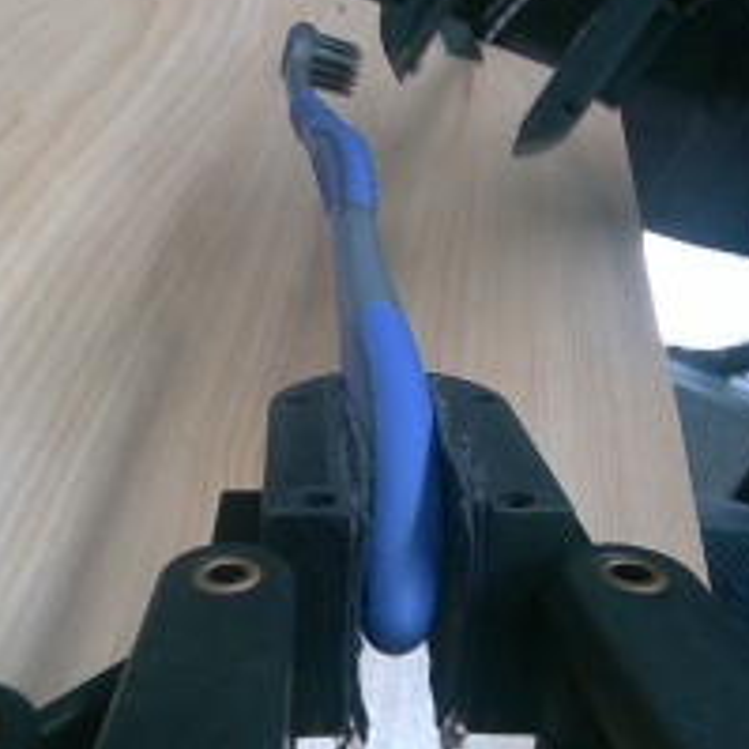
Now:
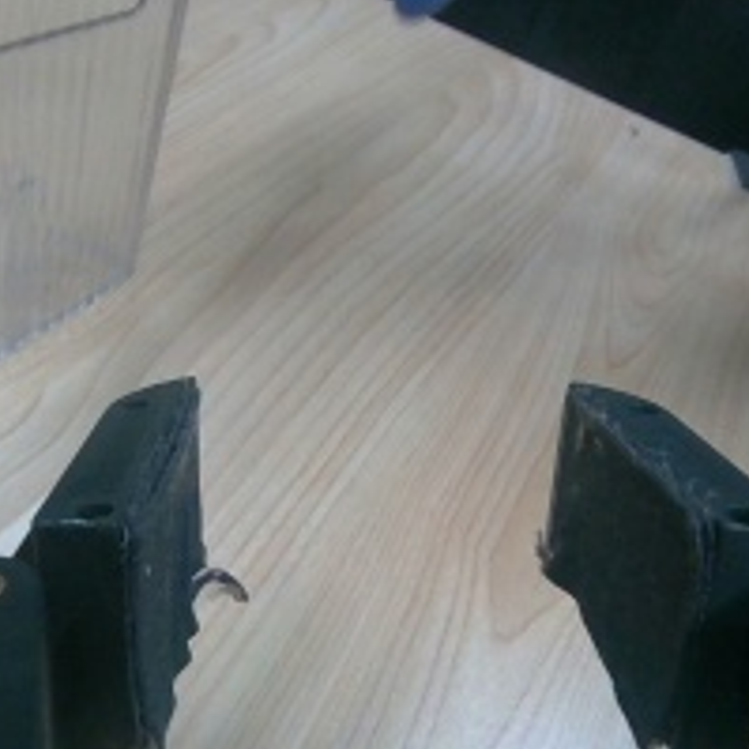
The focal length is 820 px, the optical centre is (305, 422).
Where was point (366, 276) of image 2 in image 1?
[87, 207]
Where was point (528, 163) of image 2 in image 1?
[240, 57]
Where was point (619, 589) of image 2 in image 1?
on the gripper
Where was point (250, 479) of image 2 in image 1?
out of view
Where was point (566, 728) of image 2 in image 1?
hidden
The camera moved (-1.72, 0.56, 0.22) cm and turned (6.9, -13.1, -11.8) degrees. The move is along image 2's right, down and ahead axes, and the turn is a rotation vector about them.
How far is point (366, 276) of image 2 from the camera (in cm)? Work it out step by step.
In image 1: (87, 207)
Lens distortion: small
With the camera's turn undone = (87, 207) rotated by (-6.9, 13.1, 11.8) degrees = (317, 295)
Disparity in x = 317 - 366 = -49 px
Pixels from centre = 317 - 305 = 12 px
Depth = (focal length * move right - pixels from centre * move ahead) / disparity = (820 * (-1.72) - 12 * 0.22) / (-49) = (-1410.4 - 2.64) / (-49) = -1413.04 / (-49) = 28.8 cm
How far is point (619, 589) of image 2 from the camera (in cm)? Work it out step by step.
In image 1: it moves with the camera, so can't triangulate
Estimated depth: about 9.0 cm
